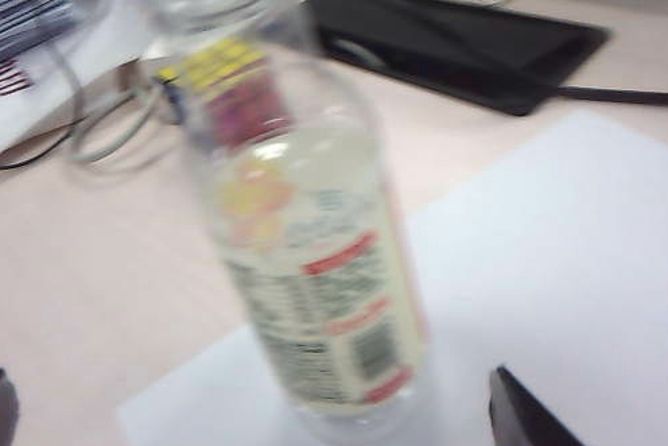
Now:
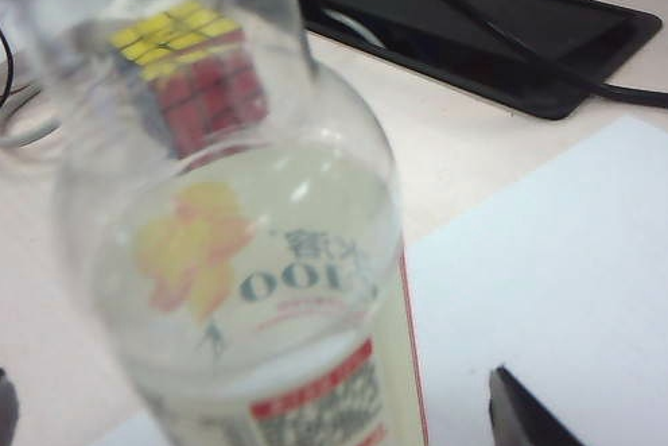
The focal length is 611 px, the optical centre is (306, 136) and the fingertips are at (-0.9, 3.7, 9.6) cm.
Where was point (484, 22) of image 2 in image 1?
[460, 41]
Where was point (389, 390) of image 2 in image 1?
[391, 272]
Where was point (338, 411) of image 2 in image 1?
[357, 275]
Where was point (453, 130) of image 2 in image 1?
[441, 128]
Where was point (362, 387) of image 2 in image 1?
[373, 262]
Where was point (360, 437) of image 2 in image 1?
[374, 297]
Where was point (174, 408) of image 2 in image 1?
[256, 274]
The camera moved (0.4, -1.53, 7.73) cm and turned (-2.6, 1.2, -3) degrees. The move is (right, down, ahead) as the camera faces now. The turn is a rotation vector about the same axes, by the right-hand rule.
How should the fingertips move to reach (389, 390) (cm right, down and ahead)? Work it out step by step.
In image 1: (391, 272)
Lens distortion: small
With the camera's turn undone = (391, 272) rotated by (2.6, -1.2, 3) degrees = (371, 247)
Shift in y = 247 - 390 = -143 px
Pixels from centre = 247 - 136 = 111 px
Depth = (focal length * move down - pixels from centre * move ahead) / shift = (611 * (-1.53) - 111 * 7.73) / (-143) = (-934.83 - 858.03) / (-143) = -1792.86 / (-143) = 12.5 cm
Right of the camera = (x - centre x) * depth / focal length = (389 - 306) * 12.5 / 611 = 1.7 cm
Down from the camera = (y - centre y) * depth / focal length = (390 - 136) * 12.5 / 611 = 5.2 cm
Offset = (right, down, depth) - fingertips = (1.7, 5.2, 12.5) - (-0.9, 3.7, 9.6) = (2.6, 1.5, 2.9) cm
If I closed now, would that point be between the fingertips? no
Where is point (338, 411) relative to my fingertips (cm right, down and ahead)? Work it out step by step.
In image 1: (357, 275)
Lens distortion: small
With the camera's turn undone = (357, 275) rotated by (2.6, -1.2, 3) degrees = (337, 248)
Shift in y = 248 - 411 = -163 px
Pixels from centre = 248 - 136 = 112 px
Depth = (focal length * move down - pixels from centre * move ahead) / shift = (611 * (-1.53) - 112 * 7.73) / (-163) = (-934.83 - 865.76) / (-163) = -1800.59 / (-163) = 11.0 cm
Right of the camera = (x - centre x) * depth / focal length = (338 - 306) * 11.0 / 611 = 0.6 cm
Down from the camera = (y - centre y) * depth / focal length = (411 - 136) * 11.0 / 611 = 5.0 cm
Offset = (right, down, depth) - fingertips = (0.6, 5.0, 11.0) - (-0.9, 3.7, 9.6) = (1.5, 1.3, 1.4) cm
If I closed now, would that point be between the fingertips? maybe
